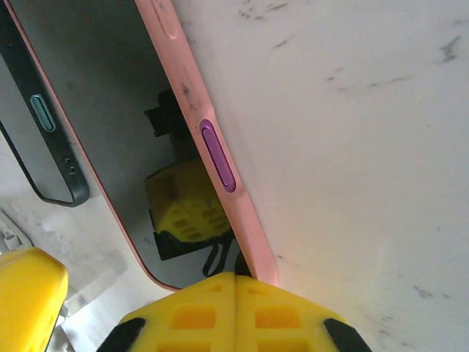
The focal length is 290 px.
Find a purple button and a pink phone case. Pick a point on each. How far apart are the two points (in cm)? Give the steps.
Purple button: at (207, 130), depth ≈ 7.6 cm
Pink phone case: at (158, 14), depth ≈ 7.3 cm
Difference across the image ≈ 3.1 cm
Depth difference = 7.6 - 7.3 = 0.3 cm
Distance = √(difference across the image² + depth difference²) = √(3.1² + 0.3²) = 3.1 cm
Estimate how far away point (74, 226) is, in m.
0.211
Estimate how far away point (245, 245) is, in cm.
8.4
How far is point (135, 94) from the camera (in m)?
0.089
